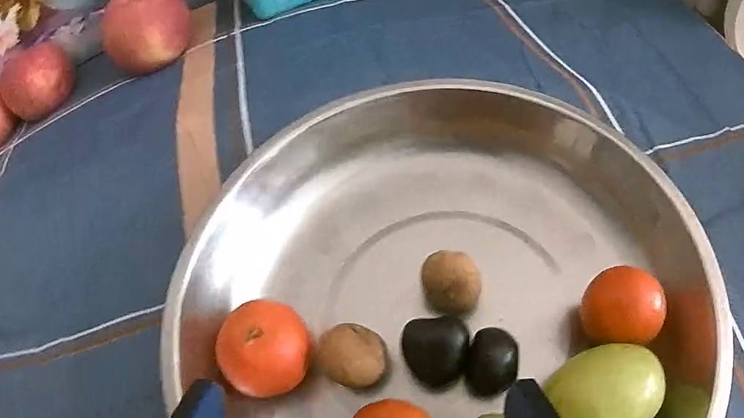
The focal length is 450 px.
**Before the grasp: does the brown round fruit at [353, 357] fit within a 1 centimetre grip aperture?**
No.

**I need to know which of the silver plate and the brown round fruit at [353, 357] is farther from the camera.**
The silver plate.

